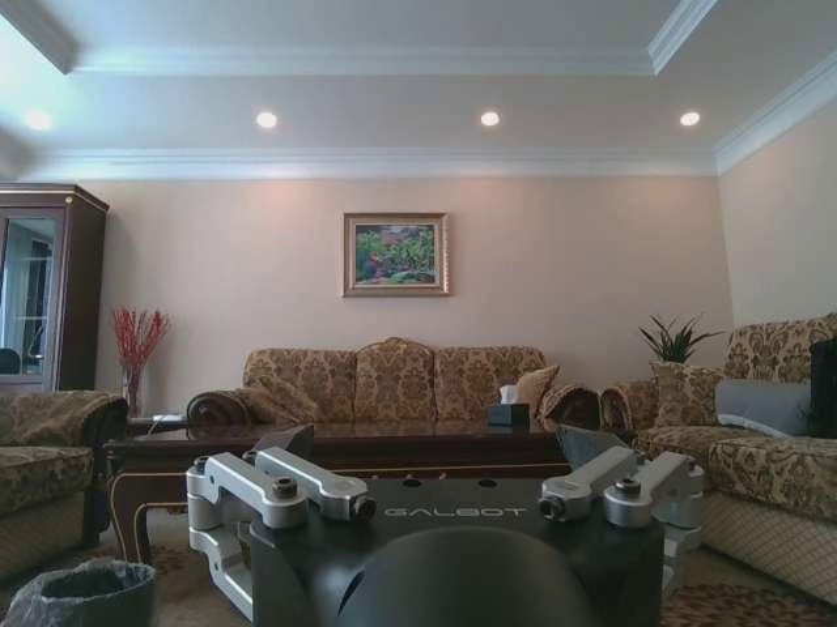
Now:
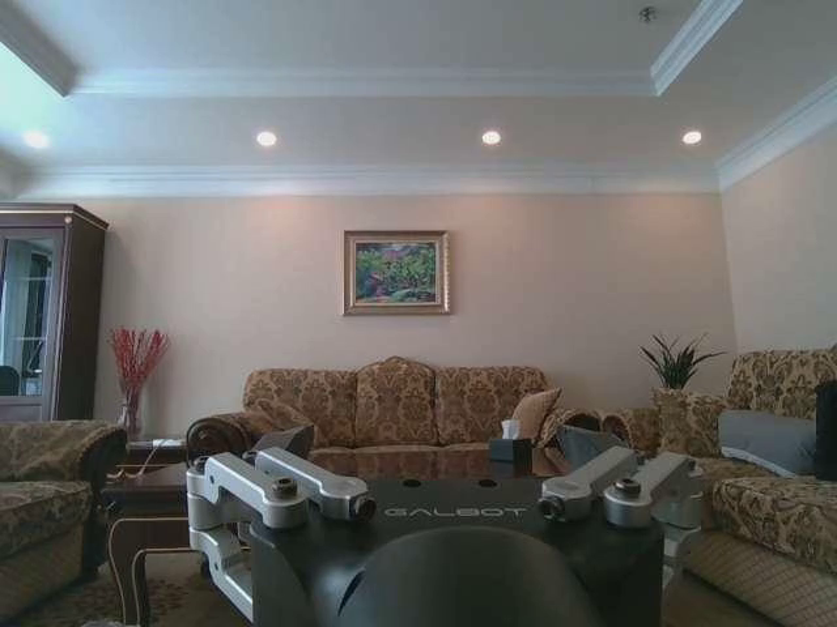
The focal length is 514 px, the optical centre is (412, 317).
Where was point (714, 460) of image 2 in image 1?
[711, 427]
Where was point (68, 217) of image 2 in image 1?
[69, 197]
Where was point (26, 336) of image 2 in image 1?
[28, 315]
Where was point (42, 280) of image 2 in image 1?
[43, 260]
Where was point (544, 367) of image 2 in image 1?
[543, 347]
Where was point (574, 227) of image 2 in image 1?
[573, 210]
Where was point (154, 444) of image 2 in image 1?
[155, 419]
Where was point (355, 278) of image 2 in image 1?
[354, 260]
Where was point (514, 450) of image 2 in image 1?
[512, 414]
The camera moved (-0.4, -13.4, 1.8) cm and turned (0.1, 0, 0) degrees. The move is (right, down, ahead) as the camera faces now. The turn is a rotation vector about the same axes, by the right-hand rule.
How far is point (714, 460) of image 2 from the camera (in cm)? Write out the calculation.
In image 1: (711, 427)
Lens distortion: small
With the camera's turn undone = (711, 427) rotated by (-0.1, 0, 0) degrees = (711, 428)
Parallax in y = 428 − 460 = -32 px
Pixels from centre = 428 − 317 = 111 px
Depth = (focal length × move down − pixels from centre × move ahead) ÷ parallax = (514 × (-13.4) − 111 × 1.8) ÷ (-32) = (-6887.6 − 199.8) ÷ (-32) = -7087.4 ÷ (-32) = 221.5 cm
